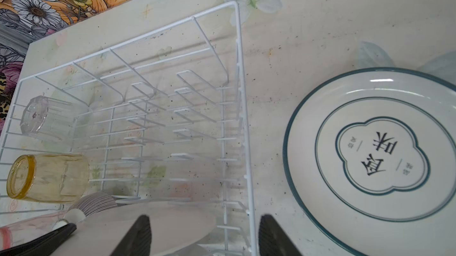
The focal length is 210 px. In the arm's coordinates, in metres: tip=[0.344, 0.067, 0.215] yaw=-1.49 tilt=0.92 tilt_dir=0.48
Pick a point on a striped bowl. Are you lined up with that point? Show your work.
Striped bowl: at (96, 203)
Where the gripper would land, going straight down: (276, 201)
Error right in the image ≈ -0.251 m
Error up in the image ≈ -0.003 m
Image right, in the arm's axes = (cos(yaw), sin(yaw)) = (cos(-1.49), sin(-1.49)) = (0.081, -0.997)
Image up, in the arm's axes = (-sin(yaw), cos(yaw)) = (0.997, 0.081)
Move = error right · image right + error up · image up = -0.251 · (0.081, -0.997) + (-0.003) · (0.997, 0.081) = (-0.023, 0.250) m
New position = tip + move = (0.344, 0.067) + (-0.023, 0.250) = (0.321, 0.317) m
Length of the move = √((-0.023)² + 0.250²) = 0.251 m
Lined up (within 0.02 m)? 0.251 ≥ 0.02, so no
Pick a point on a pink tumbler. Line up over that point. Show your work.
Pink tumbler: at (3, 238)
Where the gripper would land, going straight down: (276, 201)
Error right in the image ≈ -0.359 m
Error up in the image ≈ -0.044 m
Image right, in the arm's axes = (cos(yaw), sin(yaw)) = (cos(-1.49), sin(-1.49)) = (0.081, -0.997)
Image up, in the arm's axes = (-sin(yaw), cos(yaw)) = (0.997, 0.081)
Move = error right · image right + error up · image up = -0.359 · (0.081, -0.997) + (-0.044) · (0.997, 0.081) = (-0.073, 0.354) m
New position = tip + move = (0.344, 0.067) + (-0.073, 0.354) = (0.271, 0.421) m
Length of the move = √((-0.073)² + 0.354²) = 0.361 m
Lined up already (within 0.02 m)? 0.361 ≥ 0.02, so no
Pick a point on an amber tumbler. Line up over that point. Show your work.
Amber tumbler: at (50, 176)
Where the gripper would land, going straight down: (276, 201)
Error right in the image ≈ -0.318 m
Error up in the image ≈ 0.034 m
Image right, in the arm's axes = (cos(yaw), sin(yaw)) = (cos(-1.49), sin(-1.49)) = (0.081, -0.997)
Image up, in the arm's axes = (-sin(yaw), cos(yaw)) = (0.997, 0.081)
Move = error right · image right + error up · image up = -0.318 · (0.081, -0.997) + 0.034 · (0.997, 0.081) = (0.008, 0.320) m
New position = tip + move = (0.344, 0.067) + (0.008, 0.320) = (0.352, 0.387) m
Length of the move = √(0.008² + 0.320²) = 0.320 m
Lined up already (within 0.02 m)? 0.320 ≥ 0.02, so no
